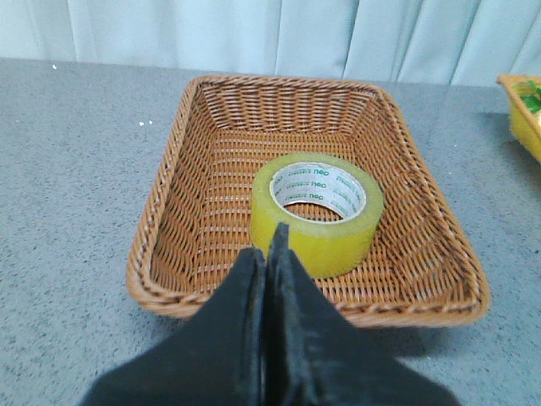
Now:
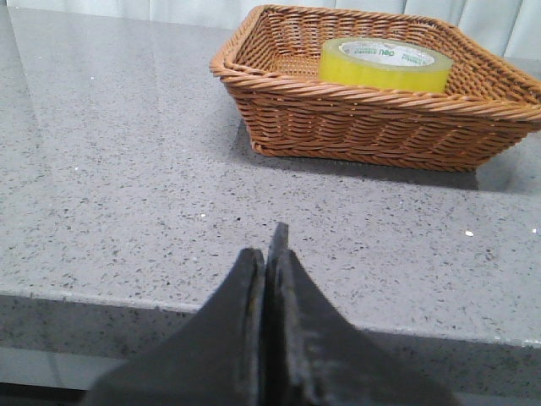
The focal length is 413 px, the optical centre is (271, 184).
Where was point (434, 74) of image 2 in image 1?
[361, 235]
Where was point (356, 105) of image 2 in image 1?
hidden
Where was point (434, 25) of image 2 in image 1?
[375, 96]
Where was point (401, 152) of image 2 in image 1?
hidden
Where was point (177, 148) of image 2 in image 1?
[101, 332]
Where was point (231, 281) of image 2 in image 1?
on the gripper
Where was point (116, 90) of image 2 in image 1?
[36, 220]
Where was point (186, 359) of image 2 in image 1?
on the gripper
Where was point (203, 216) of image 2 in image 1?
out of view
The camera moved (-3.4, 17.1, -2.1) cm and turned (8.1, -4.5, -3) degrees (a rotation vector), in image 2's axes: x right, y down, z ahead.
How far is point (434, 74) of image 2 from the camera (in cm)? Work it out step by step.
Same point in image 1: (361, 235)
Lens distortion: small
With the camera's turn undone = (361, 235) rotated by (-8.1, 4.5, 3) degrees = (394, 303)
Shift in y = 303 − 74 = 229 px
Pixels from centre = 303 − 184 = 119 px
Depth = (focal length × move down − pixels from centre × move ahead) / shift = (413 × 17.1 − 119 × (-2.1)) / 229 = (7062.3 − (-249.9)) / 229 = 7312.2 / 229 = 31.9 cm
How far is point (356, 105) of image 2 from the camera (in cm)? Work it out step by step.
Same point in image 1: hidden, so can't triangulate
Estimated depth ≈ 25.8 cm
